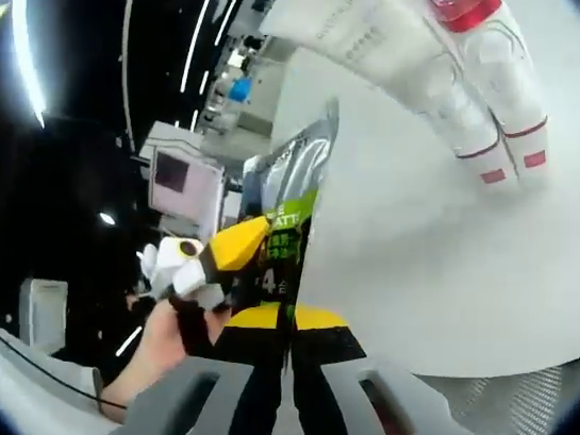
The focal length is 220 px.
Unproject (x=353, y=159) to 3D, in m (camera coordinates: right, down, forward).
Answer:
(0.092, -0.083, 0.308)

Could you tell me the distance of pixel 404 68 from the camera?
3.17 inches

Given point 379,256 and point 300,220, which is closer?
point 300,220

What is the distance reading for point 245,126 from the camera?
3559mm

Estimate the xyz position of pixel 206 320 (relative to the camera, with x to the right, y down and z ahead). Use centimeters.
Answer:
(-8.3, 10.5, 20.0)

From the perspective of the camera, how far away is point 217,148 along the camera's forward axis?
152.60 inches

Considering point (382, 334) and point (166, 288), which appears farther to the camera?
point (166, 288)

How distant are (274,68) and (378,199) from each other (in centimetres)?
250.9

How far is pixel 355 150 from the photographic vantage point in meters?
0.307

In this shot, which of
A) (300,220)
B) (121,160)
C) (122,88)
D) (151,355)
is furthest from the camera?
(122,88)

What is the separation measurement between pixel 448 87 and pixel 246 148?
3879 millimetres

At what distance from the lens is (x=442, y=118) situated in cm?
7.3

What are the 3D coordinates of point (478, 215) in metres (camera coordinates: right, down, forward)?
(0.148, 0.001, 0.132)

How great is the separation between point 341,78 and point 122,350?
4541 millimetres

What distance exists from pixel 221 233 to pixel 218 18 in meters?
5.496

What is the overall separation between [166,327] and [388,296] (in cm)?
22.8

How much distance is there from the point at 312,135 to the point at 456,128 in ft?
0.289

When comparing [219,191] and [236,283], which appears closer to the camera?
[236,283]

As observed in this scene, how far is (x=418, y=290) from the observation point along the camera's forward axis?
0.552ft

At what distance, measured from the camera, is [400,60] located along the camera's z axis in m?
0.078

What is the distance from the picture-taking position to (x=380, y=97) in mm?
275

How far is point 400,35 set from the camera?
0.067 meters

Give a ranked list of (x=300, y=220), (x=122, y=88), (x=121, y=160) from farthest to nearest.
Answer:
1. (x=122, y=88)
2. (x=121, y=160)
3. (x=300, y=220)
